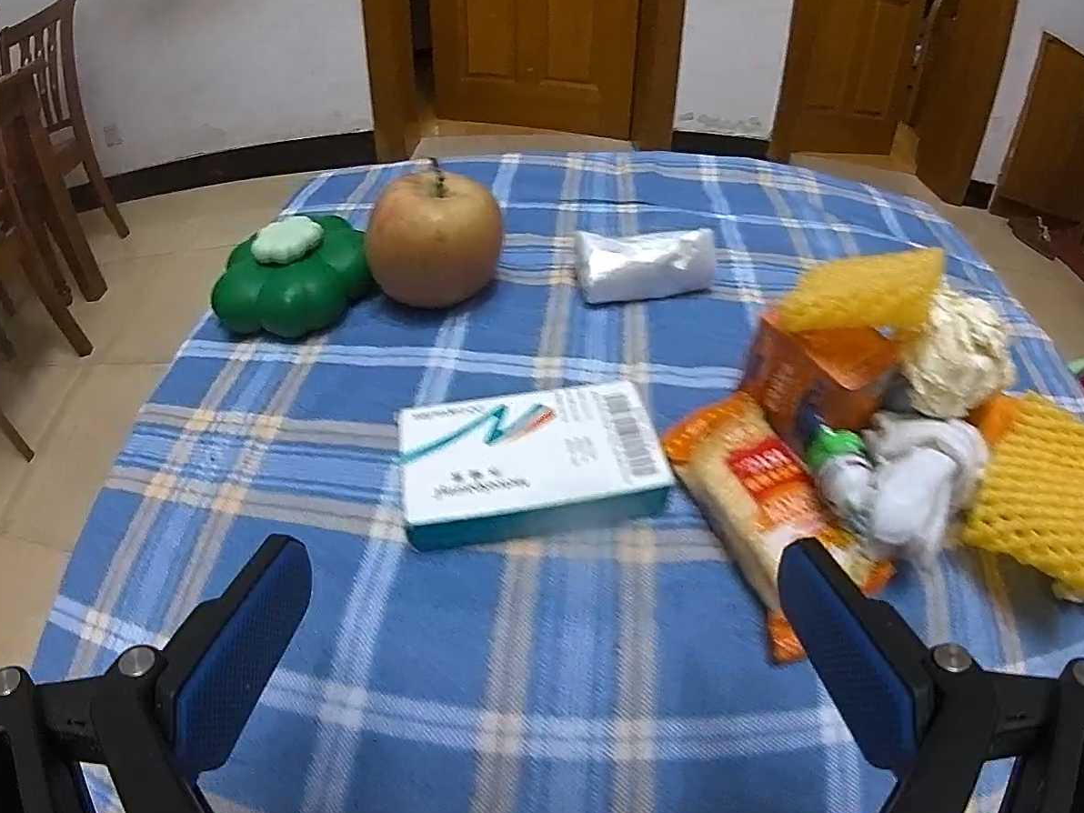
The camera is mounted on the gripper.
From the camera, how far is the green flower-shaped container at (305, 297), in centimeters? 24.8
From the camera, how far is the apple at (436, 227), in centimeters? 23.9
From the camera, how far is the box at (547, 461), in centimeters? 18.4
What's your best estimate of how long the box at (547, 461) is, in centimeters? 8.8
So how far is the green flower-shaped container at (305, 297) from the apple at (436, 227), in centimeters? 7.3
